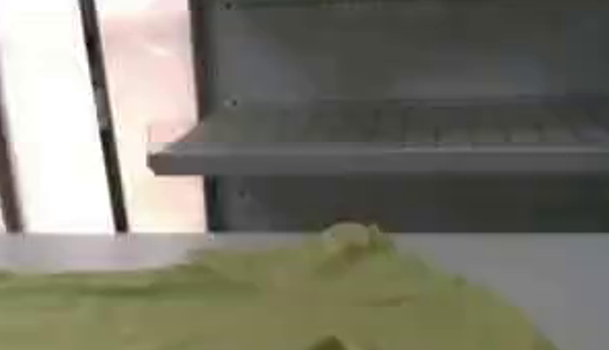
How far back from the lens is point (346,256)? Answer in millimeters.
507 mm

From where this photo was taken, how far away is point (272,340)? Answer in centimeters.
39.5 cm

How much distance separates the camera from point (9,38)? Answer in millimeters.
1814 mm

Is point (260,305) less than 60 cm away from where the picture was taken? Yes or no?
yes

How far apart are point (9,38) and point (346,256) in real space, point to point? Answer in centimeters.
157.6 cm

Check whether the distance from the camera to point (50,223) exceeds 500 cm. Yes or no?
no

